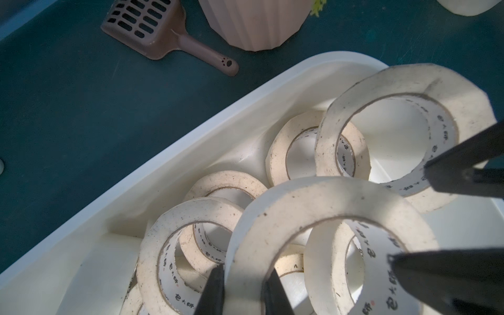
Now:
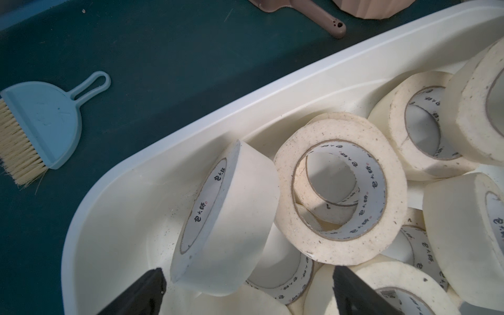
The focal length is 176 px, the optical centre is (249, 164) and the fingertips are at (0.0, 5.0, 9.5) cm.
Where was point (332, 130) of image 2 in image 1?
[190, 213]
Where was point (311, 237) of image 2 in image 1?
out of view
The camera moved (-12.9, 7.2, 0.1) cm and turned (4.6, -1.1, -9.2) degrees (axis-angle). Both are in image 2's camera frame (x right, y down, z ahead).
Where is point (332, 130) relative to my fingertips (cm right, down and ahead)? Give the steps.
Same point in image 1: (190, 213)
Lens distortion: small
Corrected for the turn = (190, 213) rotated by (-4.6, 1.1, 9.2) degrees = (184, 218)
Disparity in x = 184 - 332 = -148 px
Pixels from centre = 184 - 249 = -65 px
Depth = (focal length * move right - pixels from centre * move ahead) / disparity = (176 * (-12.9) - (-65) * 0.1) / (-148) = (-2270.4 - (-6.5)) / (-148) = -2263.9 / (-148) = 15.3 cm
Right of the camera ≈ 7.2 cm
Down from the camera ≈ -2.8 cm
From the fingertips = (right, down, depth) - fingertips = (7.2, -2.8, 15.3) - (0.0, 5.0, 9.5) = (7.2, -7.8, 5.8) cm
Between the fingers? no
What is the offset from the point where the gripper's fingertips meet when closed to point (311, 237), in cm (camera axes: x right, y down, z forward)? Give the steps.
Same point in image 1: out of view, so can't triangulate
Depth by eye ≈ 14.2 cm
Right of the camera ≈ 5.0 cm
Down from the camera ≈ 5.5 cm
From the fingertips = (right, down, depth) - fingertips = (5.0, 5.5, 14.2) - (0.0, 5.0, 9.5) = (5.0, 0.5, 4.7) cm
Between the fingers? no
